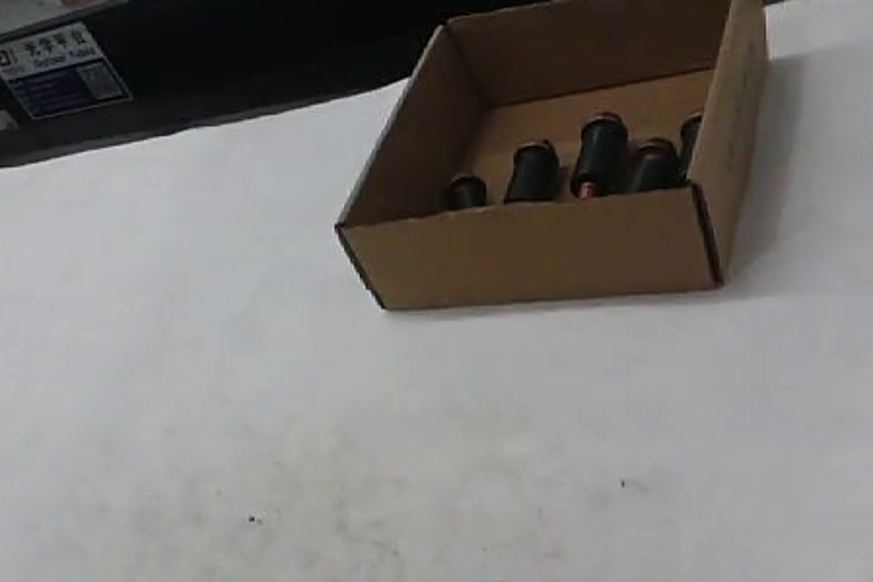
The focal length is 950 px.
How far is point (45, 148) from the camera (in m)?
0.736
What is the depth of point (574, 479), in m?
0.318
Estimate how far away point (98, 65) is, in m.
0.761
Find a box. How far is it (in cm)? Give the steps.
Position in the image: (527, 252)
Opposite edges: (371, 154), (755, 130)
Apparent span = √((755 − 371)² + (154 − 130)²) = 385 px
Real span ≈ 15.8 cm
Depth = focal length × real span ÷ apparent span = 950 × 15.8 ÷ 385 = 39.0 cm
